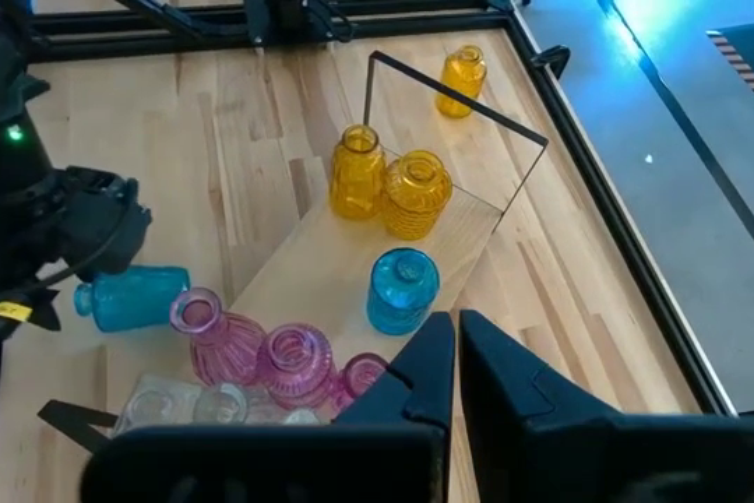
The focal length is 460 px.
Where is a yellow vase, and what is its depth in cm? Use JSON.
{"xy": [418, 186], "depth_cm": 44.8}
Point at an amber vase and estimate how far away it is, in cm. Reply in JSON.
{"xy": [358, 155], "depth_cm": 44.5}
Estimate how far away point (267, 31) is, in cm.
68.3
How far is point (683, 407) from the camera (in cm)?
53.0
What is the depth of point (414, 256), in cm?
41.4
